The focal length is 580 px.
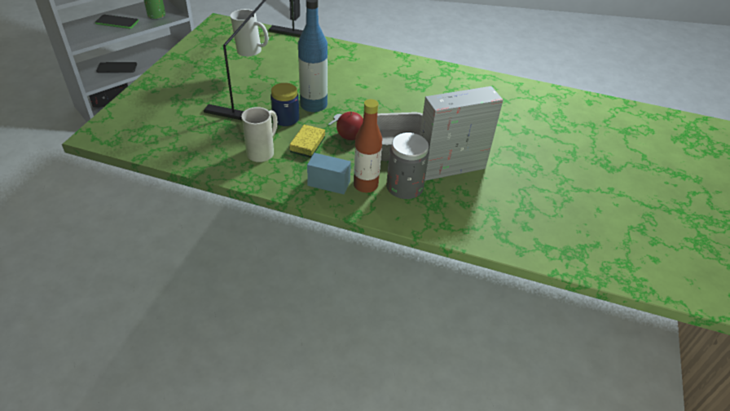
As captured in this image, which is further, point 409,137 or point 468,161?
point 468,161

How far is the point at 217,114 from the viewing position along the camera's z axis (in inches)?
60.55

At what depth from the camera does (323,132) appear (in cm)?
147.5

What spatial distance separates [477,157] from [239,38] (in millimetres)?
712

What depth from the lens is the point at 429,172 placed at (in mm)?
1381

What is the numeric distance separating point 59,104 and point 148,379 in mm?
1518

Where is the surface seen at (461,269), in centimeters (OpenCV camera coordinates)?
(33.8, 22.4, 201.9)

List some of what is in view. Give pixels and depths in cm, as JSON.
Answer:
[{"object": "sponge", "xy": [307, 141], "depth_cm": 144.1}, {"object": "block", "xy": [328, 173], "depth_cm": 131.6}, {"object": "bottle", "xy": [367, 150], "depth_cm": 126.7}]

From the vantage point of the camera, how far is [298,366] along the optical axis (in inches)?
67.83

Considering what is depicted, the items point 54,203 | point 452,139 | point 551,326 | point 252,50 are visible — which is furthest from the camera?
point 54,203

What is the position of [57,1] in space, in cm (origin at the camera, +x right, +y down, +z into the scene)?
(-111.6, -74.1, 209.5)

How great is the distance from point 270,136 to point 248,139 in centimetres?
5.3

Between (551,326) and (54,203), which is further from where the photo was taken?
(54,203)

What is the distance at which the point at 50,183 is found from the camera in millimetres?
2226

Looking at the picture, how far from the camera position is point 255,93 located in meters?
1.624

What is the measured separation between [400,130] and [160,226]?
104.7 centimetres

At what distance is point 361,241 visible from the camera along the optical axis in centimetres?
208.9

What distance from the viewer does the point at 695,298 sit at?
1.178 metres
